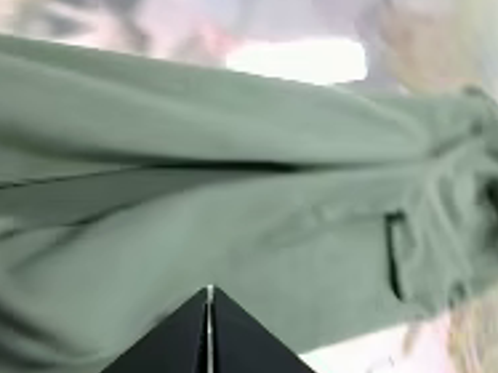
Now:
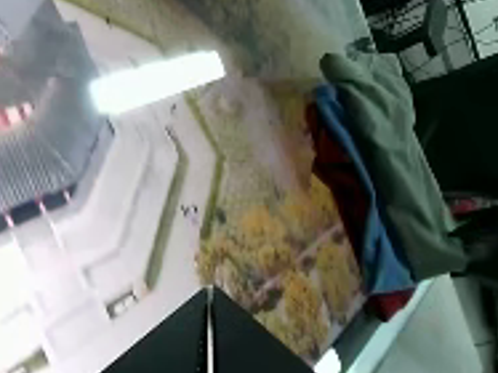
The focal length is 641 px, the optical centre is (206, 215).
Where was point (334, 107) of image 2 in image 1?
out of view
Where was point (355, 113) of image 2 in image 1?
out of view
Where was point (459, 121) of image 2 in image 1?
out of view
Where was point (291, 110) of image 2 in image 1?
out of view
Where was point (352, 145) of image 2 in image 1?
out of view
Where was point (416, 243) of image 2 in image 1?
out of view
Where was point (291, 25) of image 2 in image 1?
out of view
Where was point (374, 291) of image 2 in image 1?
out of view
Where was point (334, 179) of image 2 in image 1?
out of view
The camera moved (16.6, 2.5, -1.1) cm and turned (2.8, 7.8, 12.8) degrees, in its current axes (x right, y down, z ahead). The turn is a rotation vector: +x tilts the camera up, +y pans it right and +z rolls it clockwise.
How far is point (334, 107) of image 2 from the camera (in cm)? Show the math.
In image 1: out of view, so can't triangulate
Estimated depth ≈ 85.2 cm
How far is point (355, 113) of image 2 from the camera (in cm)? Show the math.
In image 1: out of view, so can't triangulate
Estimated depth ≈ 85.7 cm
